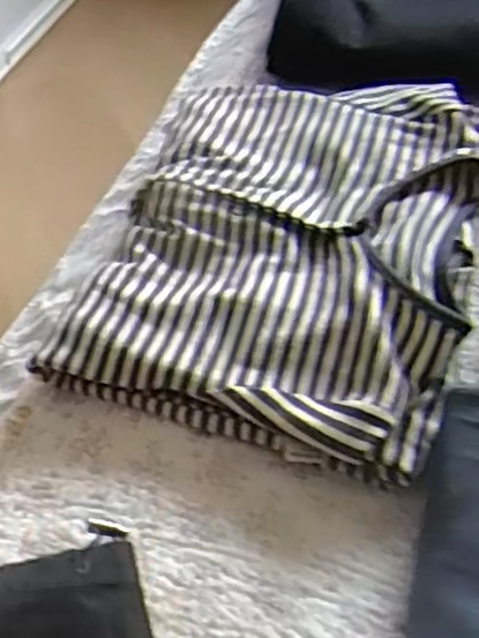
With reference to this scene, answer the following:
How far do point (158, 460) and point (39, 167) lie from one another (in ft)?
4.219

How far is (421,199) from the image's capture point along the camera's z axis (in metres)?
0.484

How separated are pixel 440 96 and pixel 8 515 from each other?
400mm

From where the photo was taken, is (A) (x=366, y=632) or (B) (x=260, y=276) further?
(B) (x=260, y=276)

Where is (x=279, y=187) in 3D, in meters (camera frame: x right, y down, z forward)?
(0.026, -0.085, 0.504)

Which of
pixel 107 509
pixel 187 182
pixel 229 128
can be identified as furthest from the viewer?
pixel 229 128

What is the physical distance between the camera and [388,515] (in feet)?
1.274

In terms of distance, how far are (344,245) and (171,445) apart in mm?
155

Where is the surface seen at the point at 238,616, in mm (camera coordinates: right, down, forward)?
(-1, 138, 354)

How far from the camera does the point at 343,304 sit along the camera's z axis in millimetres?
422

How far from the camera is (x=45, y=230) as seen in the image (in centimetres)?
145.2

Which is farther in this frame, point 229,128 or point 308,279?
point 229,128

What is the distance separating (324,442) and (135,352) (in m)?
0.111

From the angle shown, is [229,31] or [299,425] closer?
[299,425]

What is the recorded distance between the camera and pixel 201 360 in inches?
16.24

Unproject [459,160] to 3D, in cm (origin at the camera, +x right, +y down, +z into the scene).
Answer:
(14.1, -10.1, 50.7)

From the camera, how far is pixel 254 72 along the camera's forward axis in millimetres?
637

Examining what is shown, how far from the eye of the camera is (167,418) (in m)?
0.421

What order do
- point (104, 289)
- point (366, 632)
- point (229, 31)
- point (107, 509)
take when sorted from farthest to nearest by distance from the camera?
point (229, 31) > point (104, 289) > point (107, 509) > point (366, 632)

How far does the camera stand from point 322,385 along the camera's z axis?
1.321ft

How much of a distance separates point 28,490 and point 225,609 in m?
0.122

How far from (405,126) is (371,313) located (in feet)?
0.599

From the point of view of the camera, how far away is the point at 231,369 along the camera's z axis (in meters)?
0.409
